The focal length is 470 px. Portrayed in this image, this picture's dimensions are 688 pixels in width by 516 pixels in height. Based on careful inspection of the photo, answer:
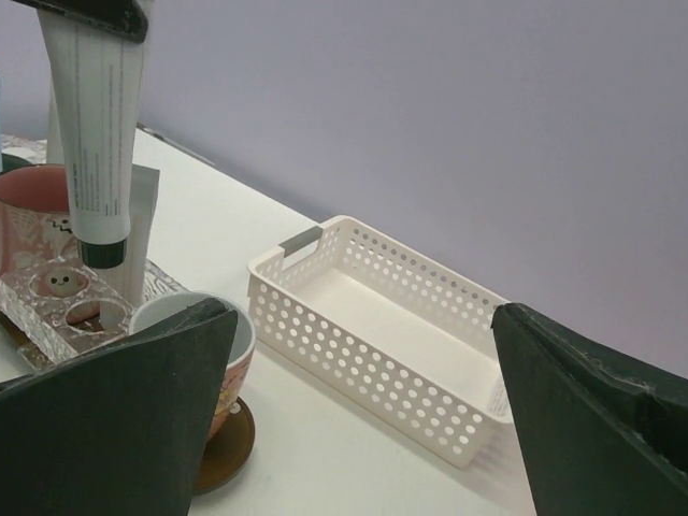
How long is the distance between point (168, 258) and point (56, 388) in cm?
53.7

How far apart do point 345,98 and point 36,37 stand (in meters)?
0.475

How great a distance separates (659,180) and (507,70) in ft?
0.756

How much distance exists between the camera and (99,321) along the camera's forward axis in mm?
350

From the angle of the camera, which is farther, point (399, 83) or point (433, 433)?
point (399, 83)

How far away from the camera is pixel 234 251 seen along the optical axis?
2.096ft

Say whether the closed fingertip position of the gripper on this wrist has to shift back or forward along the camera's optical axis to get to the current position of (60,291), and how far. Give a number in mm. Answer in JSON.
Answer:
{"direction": "forward", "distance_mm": 206}

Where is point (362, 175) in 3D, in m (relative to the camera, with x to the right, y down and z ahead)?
(0.031, -0.131, 0.736)

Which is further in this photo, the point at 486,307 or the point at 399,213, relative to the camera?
the point at 399,213

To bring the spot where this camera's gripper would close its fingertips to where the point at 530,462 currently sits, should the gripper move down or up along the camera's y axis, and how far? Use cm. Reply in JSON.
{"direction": "down", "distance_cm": 3.5}

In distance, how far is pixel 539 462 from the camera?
0.362 ft

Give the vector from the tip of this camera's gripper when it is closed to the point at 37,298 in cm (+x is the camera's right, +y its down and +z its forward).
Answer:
(-22.1, 1.1, 18.6)

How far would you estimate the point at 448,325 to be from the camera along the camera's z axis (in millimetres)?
604

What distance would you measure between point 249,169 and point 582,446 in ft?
2.648

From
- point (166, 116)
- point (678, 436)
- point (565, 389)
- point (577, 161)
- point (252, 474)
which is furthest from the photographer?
point (166, 116)

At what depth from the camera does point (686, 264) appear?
1.828ft

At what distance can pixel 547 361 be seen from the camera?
0.105 m

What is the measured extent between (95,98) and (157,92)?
720 millimetres

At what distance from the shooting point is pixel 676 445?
0.200 feet

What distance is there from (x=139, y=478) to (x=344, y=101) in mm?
676

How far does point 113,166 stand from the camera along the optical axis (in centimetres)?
26.0

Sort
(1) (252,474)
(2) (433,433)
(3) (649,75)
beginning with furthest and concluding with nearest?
(3) (649,75) → (2) (433,433) → (1) (252,474)

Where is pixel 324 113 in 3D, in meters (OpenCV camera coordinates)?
(-0.030, -0.227, 0.730)

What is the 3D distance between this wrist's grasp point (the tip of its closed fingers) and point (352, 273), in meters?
0.503

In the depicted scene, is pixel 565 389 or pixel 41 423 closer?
pixel 41 423

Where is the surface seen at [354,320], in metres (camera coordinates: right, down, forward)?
(0.014, 0.078, 0.577)

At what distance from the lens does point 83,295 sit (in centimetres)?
35.1
